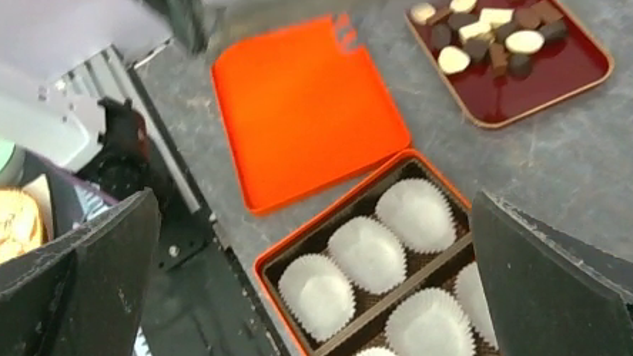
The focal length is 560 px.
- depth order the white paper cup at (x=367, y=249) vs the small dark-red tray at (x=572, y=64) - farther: the small dark-red tray
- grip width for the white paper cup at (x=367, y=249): 8.0 cm
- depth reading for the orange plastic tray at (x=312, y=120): 68.2 cm
